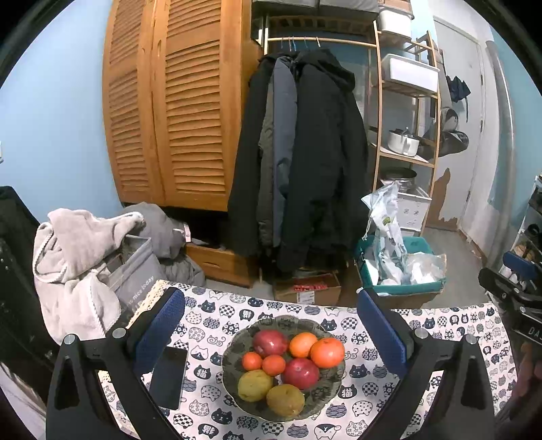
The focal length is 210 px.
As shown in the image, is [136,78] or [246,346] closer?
[246,346]

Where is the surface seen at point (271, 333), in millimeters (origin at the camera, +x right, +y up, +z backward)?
(3, -219, -396)

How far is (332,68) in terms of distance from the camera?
506mm

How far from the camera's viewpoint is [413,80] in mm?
495

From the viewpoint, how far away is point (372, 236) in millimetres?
787

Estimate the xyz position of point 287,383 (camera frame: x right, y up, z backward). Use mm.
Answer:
(34, -299, -317)

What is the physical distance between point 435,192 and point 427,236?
0.39m

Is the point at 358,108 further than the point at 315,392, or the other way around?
the point at 358,108

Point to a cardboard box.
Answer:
(307, 288)

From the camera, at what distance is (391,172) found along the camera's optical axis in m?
0.88

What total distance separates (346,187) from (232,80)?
520mm

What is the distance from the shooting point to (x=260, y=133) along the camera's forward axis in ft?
1.96

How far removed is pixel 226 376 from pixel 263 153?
23.19 inches

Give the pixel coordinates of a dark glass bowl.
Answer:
(237, 345)

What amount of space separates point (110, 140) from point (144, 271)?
78.2cm

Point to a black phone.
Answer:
(167, 376)

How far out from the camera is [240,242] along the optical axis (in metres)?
0.75

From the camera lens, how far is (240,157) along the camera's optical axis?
645mm

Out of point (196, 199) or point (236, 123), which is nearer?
point (236, 123)

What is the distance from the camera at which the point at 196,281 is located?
0.96 m
